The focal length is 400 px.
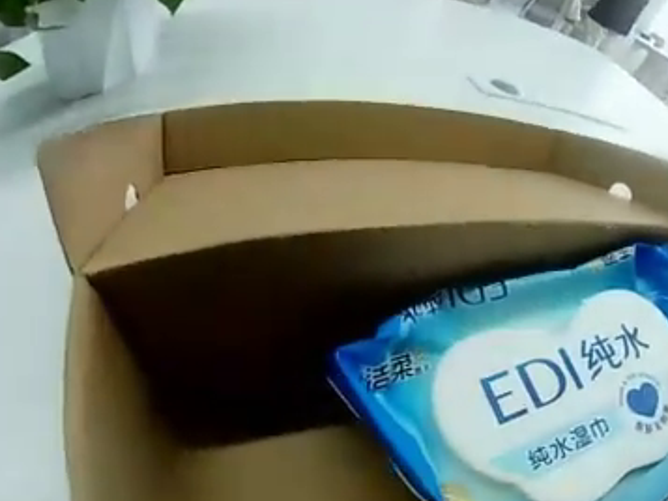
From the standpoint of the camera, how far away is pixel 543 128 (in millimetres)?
277

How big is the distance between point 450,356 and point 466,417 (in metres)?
0.021

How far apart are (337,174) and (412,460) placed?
147 millimetres

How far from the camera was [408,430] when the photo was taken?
0.350 feet

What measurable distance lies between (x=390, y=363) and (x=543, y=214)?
3.08 inches

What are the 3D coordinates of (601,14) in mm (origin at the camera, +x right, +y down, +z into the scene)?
(1853, -2033, 2188)

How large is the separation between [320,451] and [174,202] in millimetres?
121

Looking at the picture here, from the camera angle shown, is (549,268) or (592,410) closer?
(592,410)

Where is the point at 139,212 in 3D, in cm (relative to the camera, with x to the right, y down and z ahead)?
(-8.2, -1.9, 15.0)

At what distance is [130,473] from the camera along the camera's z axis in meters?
0.086

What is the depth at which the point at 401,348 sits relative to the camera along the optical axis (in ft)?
0.404

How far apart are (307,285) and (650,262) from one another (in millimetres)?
148

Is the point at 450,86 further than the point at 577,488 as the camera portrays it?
Yes

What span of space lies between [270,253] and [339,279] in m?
0.025

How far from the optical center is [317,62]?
1.339 ft

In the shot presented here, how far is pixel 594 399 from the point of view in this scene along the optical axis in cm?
10.5

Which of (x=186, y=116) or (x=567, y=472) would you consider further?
(x=186, y=116)

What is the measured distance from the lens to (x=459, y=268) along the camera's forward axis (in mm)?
131

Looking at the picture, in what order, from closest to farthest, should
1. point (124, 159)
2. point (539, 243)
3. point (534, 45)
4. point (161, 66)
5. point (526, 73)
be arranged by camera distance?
point (539, 243), point (124, 159), point (161, 66), point (526, 73), point (534, 45)

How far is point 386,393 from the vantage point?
116mm

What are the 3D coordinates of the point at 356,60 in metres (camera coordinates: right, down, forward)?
(0.012, -0.222, 0.424)

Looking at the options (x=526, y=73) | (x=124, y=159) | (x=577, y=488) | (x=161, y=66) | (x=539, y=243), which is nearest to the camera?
(x=577, y=488)

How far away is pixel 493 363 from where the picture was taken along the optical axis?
0.386 feet
